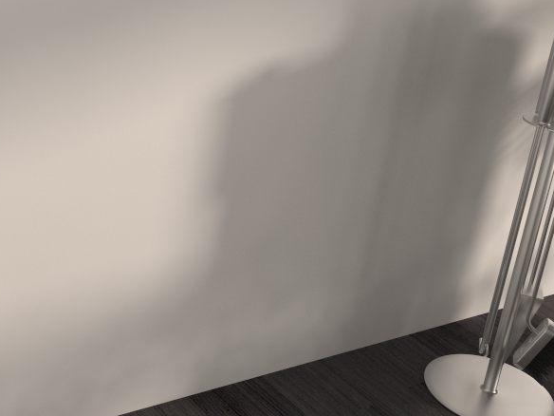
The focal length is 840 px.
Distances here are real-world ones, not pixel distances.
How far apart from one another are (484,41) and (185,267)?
3.73 feet

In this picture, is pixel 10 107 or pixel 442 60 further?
pixel 442 60

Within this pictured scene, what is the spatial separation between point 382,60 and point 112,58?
803 mm

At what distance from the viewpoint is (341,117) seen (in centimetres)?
226

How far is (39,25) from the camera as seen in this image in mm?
1667

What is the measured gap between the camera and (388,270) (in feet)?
8.63

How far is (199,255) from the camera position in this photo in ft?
7.03

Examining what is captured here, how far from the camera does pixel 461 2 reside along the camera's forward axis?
7.78ft

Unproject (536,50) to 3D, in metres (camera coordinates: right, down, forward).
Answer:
(0.85, -0.51, 2.68)

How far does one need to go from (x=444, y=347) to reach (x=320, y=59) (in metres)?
1.15

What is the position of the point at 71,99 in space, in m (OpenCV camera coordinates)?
(-0.43, -0.23, 1.77)

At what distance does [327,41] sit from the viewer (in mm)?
2126

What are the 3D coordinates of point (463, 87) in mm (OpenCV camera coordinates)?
(569, -365, 2520)

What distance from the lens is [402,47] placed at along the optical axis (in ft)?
7.53

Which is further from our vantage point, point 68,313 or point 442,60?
point 442,60

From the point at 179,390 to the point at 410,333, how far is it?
2.92ft

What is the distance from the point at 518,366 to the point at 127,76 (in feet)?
4.55

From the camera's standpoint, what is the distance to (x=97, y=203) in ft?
6.25

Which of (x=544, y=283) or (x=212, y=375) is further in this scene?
(x=544, y=283)

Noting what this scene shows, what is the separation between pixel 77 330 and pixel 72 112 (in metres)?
0.53

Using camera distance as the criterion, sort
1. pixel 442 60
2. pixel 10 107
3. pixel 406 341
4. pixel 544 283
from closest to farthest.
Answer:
pixel 10 107
pixel 442 60
pixel 406 341
pixel 544 283

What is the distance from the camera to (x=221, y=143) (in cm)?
205

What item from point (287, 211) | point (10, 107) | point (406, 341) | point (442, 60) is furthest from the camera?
point (406, 341)
